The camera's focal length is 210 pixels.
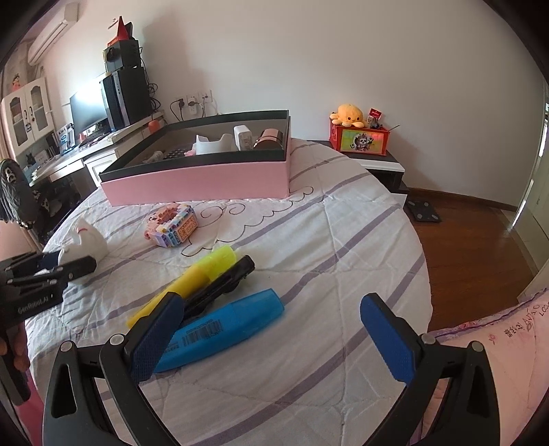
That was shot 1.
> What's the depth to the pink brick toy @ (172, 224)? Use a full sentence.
Judging by eye, the pink brick toy @ (172, 224) is 18.6cm from the camera.
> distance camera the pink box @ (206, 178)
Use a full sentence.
Measured from the camera, the pink box @ (206, 178) is 22.9cm away.
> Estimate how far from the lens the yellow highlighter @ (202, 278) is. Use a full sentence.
The camera is separated from the yellow highlighter @ (202, 278) by 14.7cm.
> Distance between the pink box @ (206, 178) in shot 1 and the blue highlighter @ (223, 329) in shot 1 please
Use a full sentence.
Between the pink box @ (206, 178) in shot 1 and the blue highlighter @ (223, 329) in shot 1, the distance is 17.1cm.
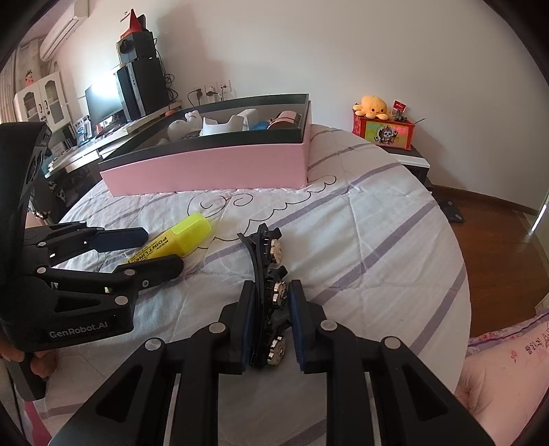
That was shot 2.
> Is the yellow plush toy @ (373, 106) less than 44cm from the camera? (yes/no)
No.
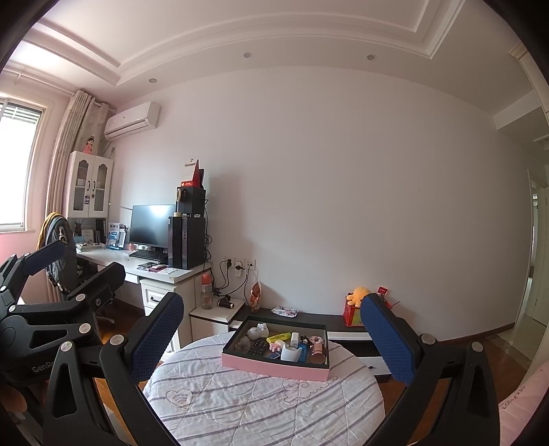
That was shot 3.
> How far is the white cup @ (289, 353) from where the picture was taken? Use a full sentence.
The white cup @ (289, 353) is at a depth of 51.0cm.
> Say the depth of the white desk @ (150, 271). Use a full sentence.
The white desk @ (150, 271) appears at a camera distance of 123.1cm.
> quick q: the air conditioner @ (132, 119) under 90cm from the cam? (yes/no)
No.
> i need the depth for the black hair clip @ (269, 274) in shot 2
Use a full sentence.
The camera sees the black hair clip @ (269, 274) in shot 2 at a depth of 11.8cm.
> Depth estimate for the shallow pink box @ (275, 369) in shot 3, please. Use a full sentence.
Looking through the camera, the shallow pink box @ (275, 369) in shot 3 is about 46.1cm away.
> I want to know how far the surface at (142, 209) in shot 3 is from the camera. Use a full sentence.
In camera coordinates, the surface at (142, 209) in shot 3 has a depth of 165.3cm.
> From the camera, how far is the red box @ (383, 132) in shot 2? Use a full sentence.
Seen from the camera, the red box @ (383, 132) in shot 2 lies at a depth of 90.7cm.
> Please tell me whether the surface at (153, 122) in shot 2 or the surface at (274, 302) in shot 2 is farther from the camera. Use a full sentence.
Of the surface at (153, 122) in shot 2 and the surface at (274, 302) in shot 2, the camera is farther from the surface at (153, 122) in shot 2.
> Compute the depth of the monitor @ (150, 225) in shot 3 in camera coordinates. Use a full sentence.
From where the picture was taken, the monitor @ (150, 225) in shot 3 is about 163.4cm away.
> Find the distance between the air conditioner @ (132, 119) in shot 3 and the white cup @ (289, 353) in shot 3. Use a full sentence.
Between the air conditioner @ (132, 119) in shot 3 and the white cup @ (289, 353) in shot 3, the distance is 247.1cm.
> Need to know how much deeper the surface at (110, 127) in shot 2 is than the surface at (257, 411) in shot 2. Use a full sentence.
The depth gap between the surface at (257, 411) in shot 2 and the farther surface at (110, 127) in shot 2 is 101.6cm.
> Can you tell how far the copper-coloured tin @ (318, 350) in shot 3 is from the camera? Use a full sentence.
The distance between the lens and the copper-coloured tin @ (318, 350) in shot 3 is 52.3cm.
